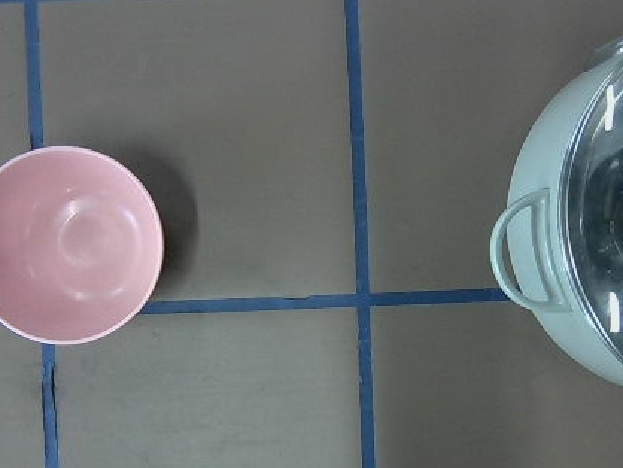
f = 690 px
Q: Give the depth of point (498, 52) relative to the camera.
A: 51.8 cm.
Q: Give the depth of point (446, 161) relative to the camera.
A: 51.8 cm.
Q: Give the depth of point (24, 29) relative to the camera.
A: 53.7 cm.
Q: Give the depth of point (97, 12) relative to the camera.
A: 53.5 cm.
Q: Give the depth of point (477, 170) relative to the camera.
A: 51.7 cm.
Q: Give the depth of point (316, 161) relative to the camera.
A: 52.3 cm.
